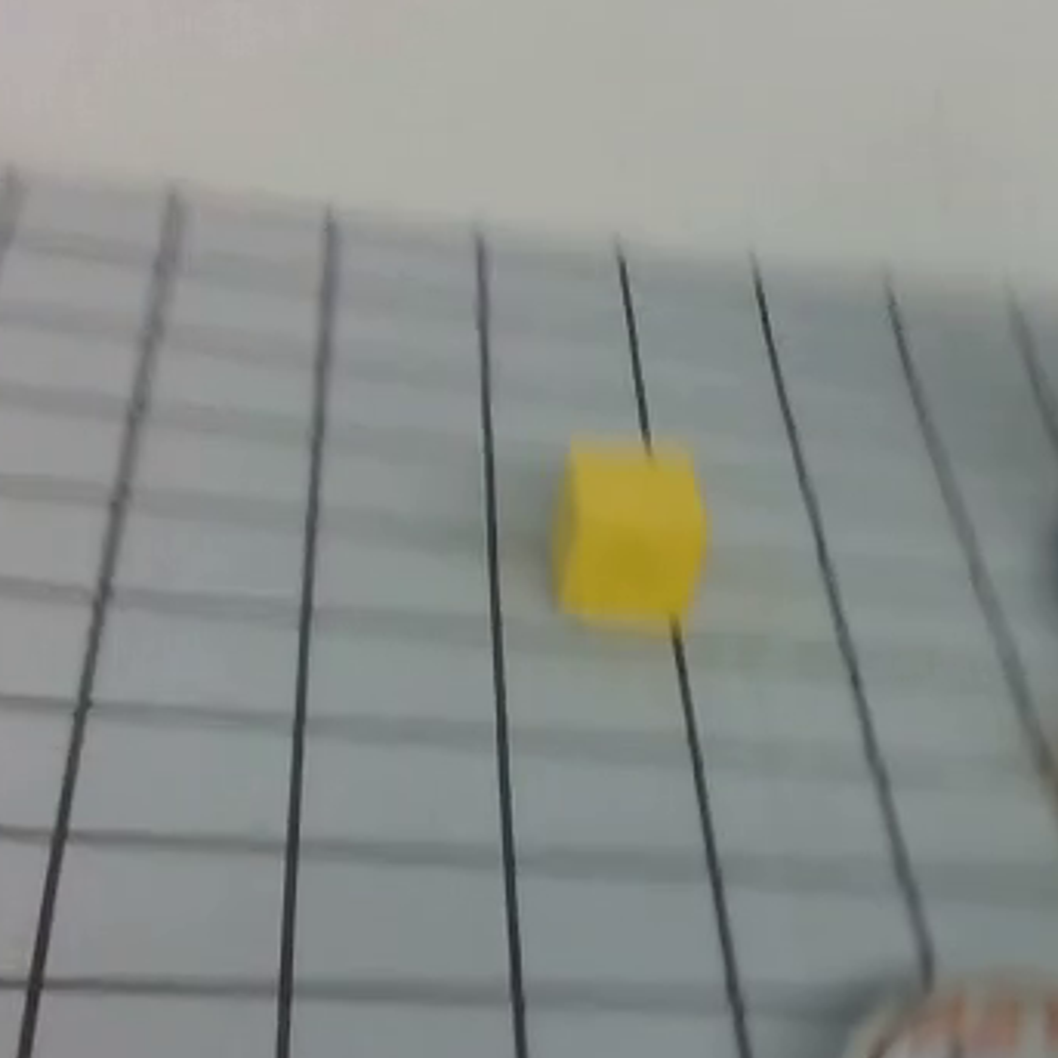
1. In this image, is the yellow cube at (x=630, y=538) narrower than 8 centimeters? Answer yes or no.
yes
